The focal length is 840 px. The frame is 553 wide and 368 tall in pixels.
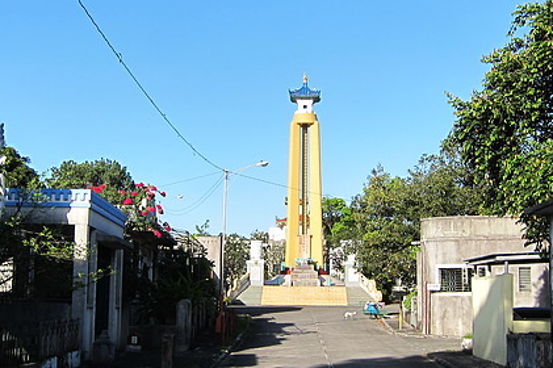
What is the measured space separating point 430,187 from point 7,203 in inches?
1196

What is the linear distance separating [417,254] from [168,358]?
26.4 metres

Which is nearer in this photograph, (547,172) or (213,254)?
(547,172)

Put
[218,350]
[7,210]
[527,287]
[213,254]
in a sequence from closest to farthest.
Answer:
[7,210] < [218,350] < [527,287] < [213,254]

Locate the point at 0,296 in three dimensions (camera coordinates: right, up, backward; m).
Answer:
(-6.22, -2.53, -18.92)

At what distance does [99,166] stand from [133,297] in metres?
41.5

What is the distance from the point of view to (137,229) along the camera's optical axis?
1055 inches

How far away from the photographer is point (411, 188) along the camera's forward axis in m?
46.6

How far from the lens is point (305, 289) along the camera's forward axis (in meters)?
65.4

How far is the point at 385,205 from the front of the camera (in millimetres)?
47614

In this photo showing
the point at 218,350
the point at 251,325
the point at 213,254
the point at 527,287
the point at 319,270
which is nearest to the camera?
the point at 218,350

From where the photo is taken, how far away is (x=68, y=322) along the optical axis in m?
18.4

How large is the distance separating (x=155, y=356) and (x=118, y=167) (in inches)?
1832

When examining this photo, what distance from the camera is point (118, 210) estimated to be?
24.3 m

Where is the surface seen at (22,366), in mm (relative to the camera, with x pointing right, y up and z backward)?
(-4464, -3202, -14811)

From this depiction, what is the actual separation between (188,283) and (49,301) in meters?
8.38

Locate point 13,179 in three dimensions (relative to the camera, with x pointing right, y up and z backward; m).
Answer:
(-11.19, 0.20, -35.67)

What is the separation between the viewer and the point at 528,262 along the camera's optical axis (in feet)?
79.7

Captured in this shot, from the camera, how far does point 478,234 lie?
118 ft

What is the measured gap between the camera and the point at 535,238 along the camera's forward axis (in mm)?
19780

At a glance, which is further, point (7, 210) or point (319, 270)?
point (319, 270)

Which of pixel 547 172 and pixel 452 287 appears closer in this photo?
pixel 547 172

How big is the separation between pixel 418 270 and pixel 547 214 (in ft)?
69.9
